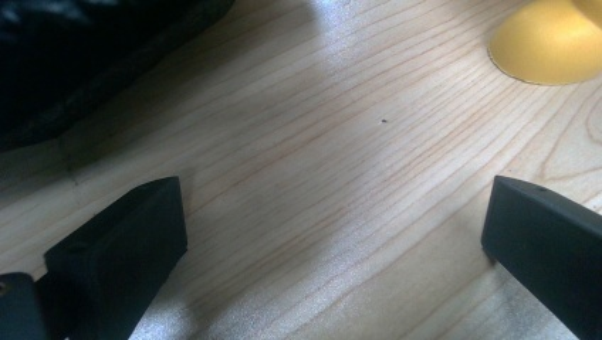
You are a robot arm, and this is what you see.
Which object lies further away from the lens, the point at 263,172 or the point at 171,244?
the point at 263,172
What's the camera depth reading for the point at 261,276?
about 95 mm
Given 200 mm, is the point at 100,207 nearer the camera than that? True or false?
true
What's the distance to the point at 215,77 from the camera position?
about 128 mm
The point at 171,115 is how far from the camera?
about 120 mm
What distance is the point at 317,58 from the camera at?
about 133 mm
